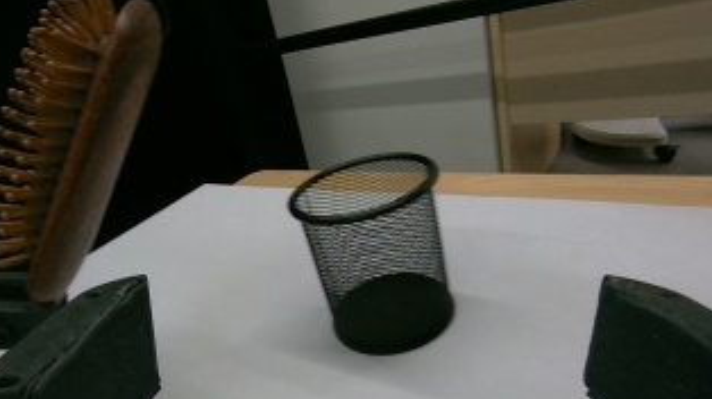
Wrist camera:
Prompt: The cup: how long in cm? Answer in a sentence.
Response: It comes to about 13 centimeters.

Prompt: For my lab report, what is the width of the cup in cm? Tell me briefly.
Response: The cup: about 7 centimeters.

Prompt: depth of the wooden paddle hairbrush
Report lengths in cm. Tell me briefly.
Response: 18 centimeters, roughly.

